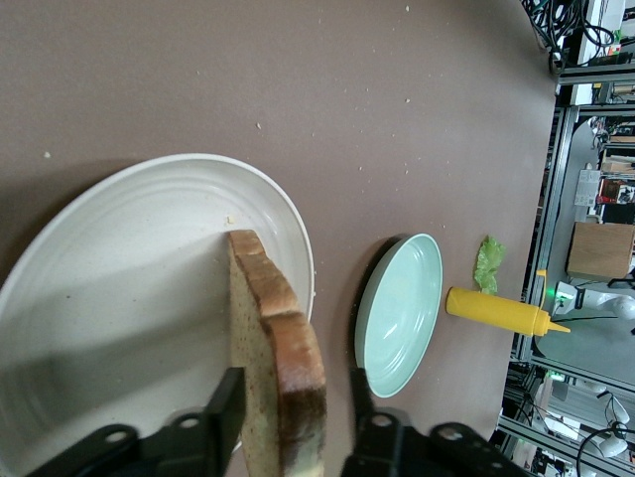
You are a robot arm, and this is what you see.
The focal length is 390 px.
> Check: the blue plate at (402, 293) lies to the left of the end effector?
nope
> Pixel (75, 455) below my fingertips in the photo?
yep
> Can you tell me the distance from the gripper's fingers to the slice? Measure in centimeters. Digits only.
3.2
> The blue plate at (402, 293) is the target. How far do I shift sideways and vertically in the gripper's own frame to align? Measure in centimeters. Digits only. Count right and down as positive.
(11.5, 3.2)
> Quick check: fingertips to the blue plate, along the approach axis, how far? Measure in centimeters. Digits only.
32.9
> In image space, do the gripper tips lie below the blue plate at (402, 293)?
yep
